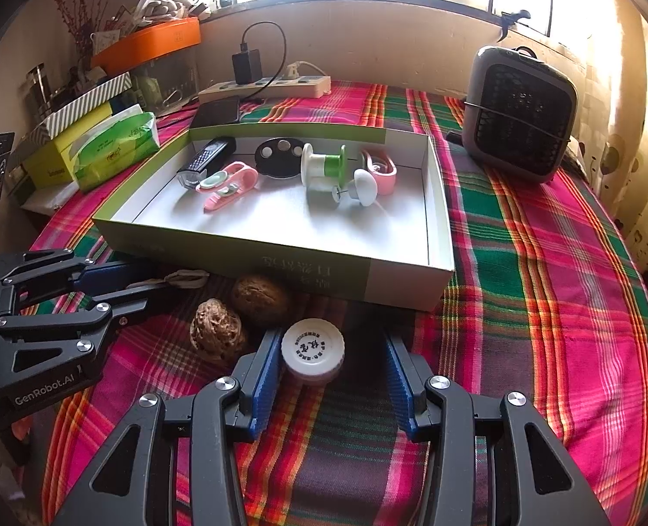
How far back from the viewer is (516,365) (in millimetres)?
107

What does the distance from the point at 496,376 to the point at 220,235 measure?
0.15 metres

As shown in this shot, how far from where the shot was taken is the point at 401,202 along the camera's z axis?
0.19 metres

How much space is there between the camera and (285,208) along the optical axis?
188 mm

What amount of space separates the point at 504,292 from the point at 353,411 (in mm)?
114

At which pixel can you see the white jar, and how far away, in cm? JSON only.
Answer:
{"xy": [312, 352], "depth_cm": 10.5}

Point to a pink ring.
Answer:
(380, 170)

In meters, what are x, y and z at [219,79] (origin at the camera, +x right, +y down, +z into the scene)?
(-0.259, -0.453, 0.506)

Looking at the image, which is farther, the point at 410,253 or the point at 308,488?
the point at 410,253

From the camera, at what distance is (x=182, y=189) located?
0.700ft

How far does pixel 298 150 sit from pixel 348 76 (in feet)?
1.32

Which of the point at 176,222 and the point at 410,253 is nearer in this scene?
the point at 410,253

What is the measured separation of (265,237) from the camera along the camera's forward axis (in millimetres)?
170

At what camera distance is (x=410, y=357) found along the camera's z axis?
0.306 feet

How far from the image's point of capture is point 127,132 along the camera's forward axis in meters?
0.25

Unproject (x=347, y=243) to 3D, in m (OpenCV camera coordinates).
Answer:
(0.014, -0.012, 0.164)

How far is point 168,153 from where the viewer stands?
212 millimetres

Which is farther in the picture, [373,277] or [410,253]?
[410,253]

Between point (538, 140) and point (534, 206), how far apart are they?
0.07m
